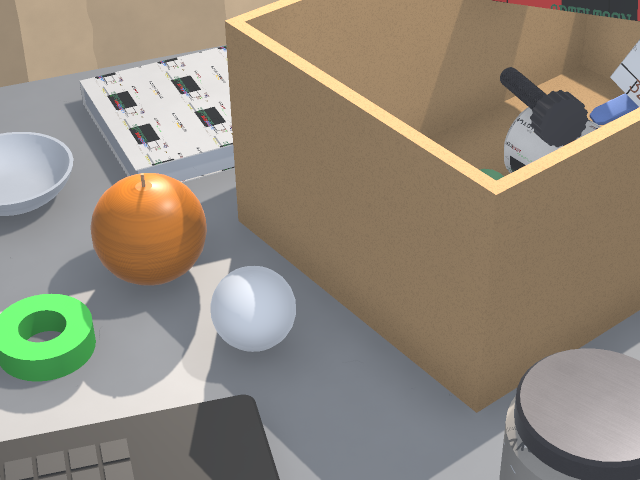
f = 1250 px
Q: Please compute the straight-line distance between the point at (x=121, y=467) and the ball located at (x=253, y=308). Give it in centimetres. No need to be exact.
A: Around 13 centimeters.
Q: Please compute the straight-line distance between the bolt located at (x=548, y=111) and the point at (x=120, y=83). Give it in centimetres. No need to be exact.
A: Around 38 centimeters.
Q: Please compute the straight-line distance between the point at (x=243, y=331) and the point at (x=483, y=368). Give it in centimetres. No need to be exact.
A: Around 16 centimeters.
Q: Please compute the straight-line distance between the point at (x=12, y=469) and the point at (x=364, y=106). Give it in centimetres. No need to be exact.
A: Around 30 centimeters.
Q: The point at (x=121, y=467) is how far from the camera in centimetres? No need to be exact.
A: Around 74 centimeters.
